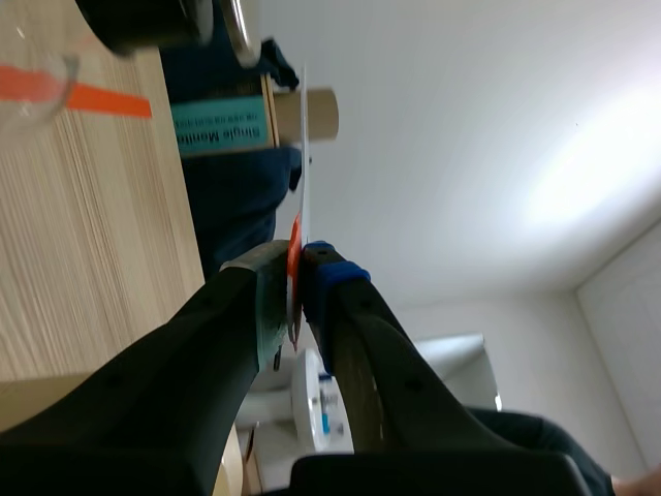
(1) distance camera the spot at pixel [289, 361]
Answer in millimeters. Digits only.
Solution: 2350
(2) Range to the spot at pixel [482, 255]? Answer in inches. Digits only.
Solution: 75.0
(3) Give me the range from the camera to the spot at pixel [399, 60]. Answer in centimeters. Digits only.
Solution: 100.3
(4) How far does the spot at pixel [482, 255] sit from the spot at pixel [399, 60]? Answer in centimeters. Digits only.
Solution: 116.6
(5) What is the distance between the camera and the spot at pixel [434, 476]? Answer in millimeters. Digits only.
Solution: 42
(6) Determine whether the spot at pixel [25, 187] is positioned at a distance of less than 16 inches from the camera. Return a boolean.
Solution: True
